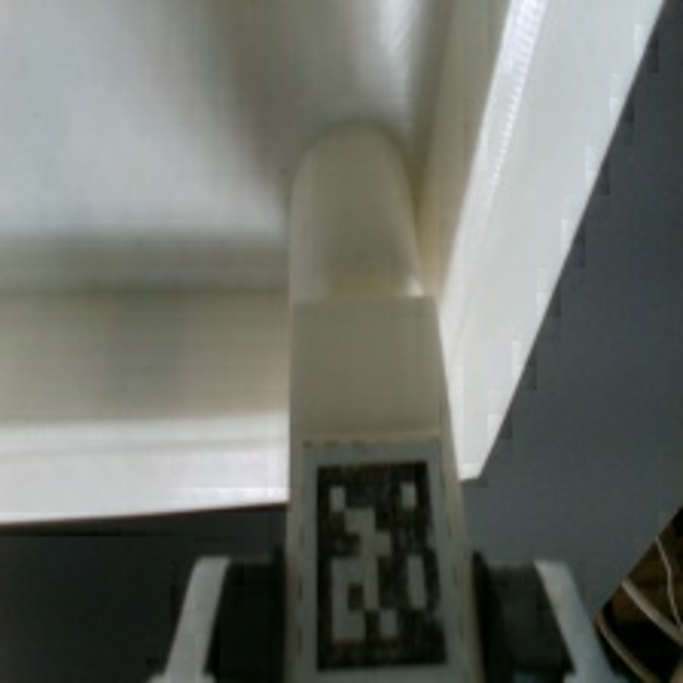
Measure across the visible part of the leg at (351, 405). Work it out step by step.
True span: about 2.7 cm
Edges: (291, 405), (446, 405)
Span in the image = 446 - 291 = 155 px
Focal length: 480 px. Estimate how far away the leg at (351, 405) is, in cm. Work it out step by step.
Distance = focal length * true span / span in the image = 480 * 2.7 / 155 = 8.4 cm
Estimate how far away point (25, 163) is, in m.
0.117
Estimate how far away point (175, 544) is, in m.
0.217
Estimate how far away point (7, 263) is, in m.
0.131
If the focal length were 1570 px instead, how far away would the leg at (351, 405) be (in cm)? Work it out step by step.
Distance = focal length * true span / span in the image = 1570 * 2.7 / 155 = 27.3 cm
